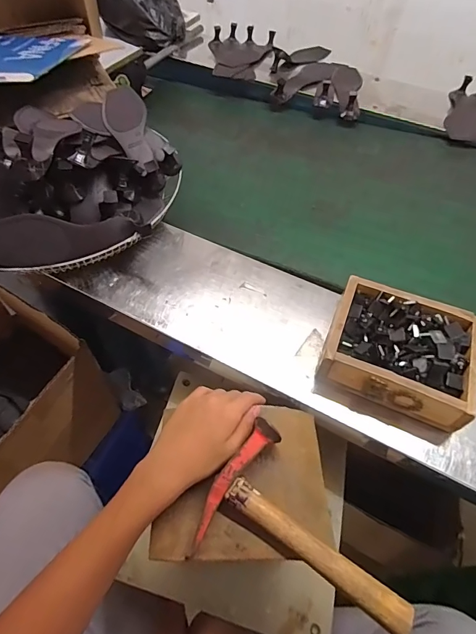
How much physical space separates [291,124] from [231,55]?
273 mm

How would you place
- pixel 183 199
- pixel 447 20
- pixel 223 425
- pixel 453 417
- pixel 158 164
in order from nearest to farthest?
1. pixel 223 425
2. pixel 453 417
3. pixel 158 164
4. pixel 183 199
5. pixel 447 20

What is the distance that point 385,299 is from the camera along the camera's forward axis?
0.558m

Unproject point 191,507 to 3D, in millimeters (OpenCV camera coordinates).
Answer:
(-49, 193, 425)

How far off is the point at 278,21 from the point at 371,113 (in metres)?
1.081

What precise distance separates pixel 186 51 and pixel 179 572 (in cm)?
128.2

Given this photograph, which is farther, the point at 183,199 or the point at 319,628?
the point at 183,199

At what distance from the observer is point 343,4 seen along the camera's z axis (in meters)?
1.529

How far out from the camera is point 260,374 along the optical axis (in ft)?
1.846

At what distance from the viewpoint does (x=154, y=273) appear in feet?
2.078

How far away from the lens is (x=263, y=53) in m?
1.064

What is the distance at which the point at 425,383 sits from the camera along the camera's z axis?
0.498 m

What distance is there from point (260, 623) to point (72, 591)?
25.5 centimetres

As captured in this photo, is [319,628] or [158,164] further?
[158,164]

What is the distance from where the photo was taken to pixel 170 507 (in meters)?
0.424

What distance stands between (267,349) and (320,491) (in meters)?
0.193

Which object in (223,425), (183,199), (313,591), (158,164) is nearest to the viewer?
(223,425)

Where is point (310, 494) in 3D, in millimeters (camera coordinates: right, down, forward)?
(77, 187, 449)

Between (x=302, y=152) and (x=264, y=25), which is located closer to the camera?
(x=302, y=152)

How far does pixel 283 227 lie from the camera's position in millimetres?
758

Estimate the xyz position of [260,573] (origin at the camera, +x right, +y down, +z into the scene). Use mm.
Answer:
(27, 316, 527)

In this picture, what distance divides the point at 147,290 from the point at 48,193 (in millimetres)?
205

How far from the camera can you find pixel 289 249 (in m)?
0.731
